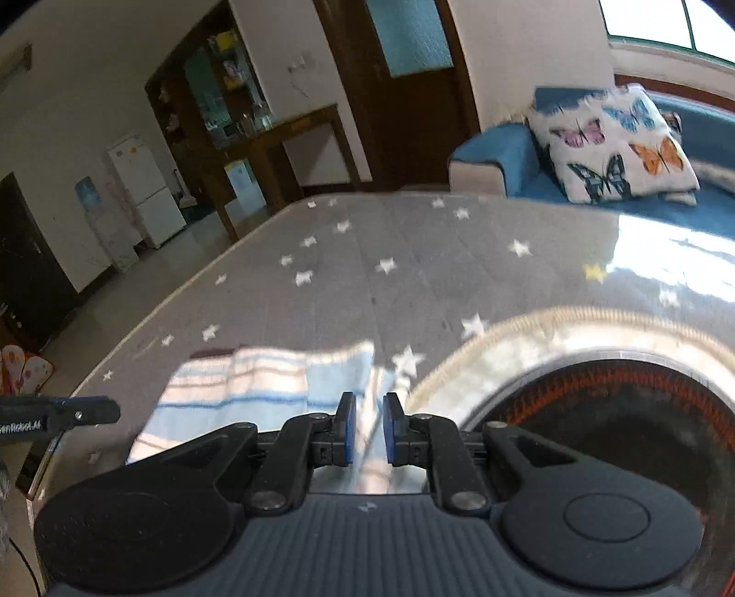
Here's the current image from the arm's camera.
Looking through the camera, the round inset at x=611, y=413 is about 6.4 inches away.
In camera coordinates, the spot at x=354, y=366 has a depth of 8.3 inches.
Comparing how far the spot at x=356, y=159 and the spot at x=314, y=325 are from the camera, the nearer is the spot at x=314, y=325.
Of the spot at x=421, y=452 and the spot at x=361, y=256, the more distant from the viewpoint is the spot at x=361, y=256.
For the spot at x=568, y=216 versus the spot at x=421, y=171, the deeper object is the spot at x=421, y=171.
